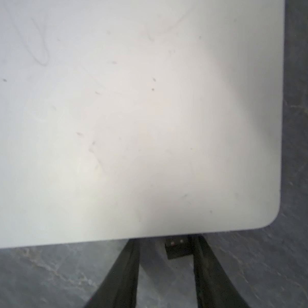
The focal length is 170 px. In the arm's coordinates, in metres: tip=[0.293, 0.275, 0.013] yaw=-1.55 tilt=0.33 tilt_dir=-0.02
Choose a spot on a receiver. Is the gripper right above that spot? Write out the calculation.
Receiver: pixel (176, 249)
Going straight down, the gripper lands at: (165, 247)
Offset right in the image ≈ 0.005 m
Offset up in the image ≈ 0.002 m
Image right, in the arm's axes = (cos(yaw), sin(yaw)) = (cos(-1.55), sin(-1.55)) = (0.021, -1.000)
Image up, in the arm's axes = (-sin(yaw), cos(yaw)) = (1.000, 0.021)
Move = offset right × image right + offset up × image up = 0.005 × (0.021, -1.000) + 0.002 × (1.000, 0.021) = (0.002, -0.005) m
New position = tip + move = (0.293, 0.275) + (0.002, -0.005) = (0.295, 0.270) m
Distance to move = √(0.002² + (-0.005)²) = 0.005 m
Lined up (within 0.02 m)? 0.005 < 0.02, so yes
